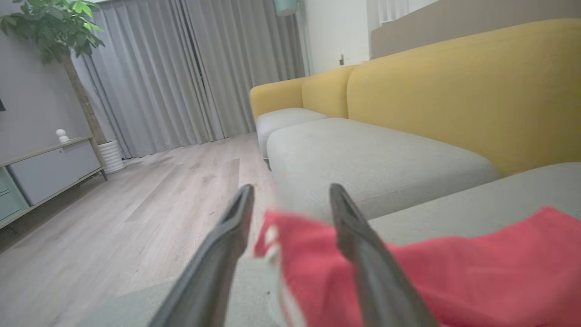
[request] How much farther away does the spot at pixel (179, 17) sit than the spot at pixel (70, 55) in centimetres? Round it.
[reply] Close to 63 cm.
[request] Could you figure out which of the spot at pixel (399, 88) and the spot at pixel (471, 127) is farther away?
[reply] That would be the spot at pixel (399, 88).
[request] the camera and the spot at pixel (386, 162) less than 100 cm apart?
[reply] yes
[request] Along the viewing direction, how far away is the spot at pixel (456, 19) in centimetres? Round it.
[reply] Depth: 97 cm.
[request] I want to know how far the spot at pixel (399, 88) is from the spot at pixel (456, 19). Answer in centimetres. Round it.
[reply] Approximately 42 cm.
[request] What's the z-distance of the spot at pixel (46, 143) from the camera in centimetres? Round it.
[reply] The spot at pixel (46, 143) sits about 205 cm away.
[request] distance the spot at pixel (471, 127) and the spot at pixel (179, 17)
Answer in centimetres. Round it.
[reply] 363 cm
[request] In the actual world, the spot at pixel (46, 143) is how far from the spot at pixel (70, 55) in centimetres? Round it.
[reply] Around 103 cm, point to point.
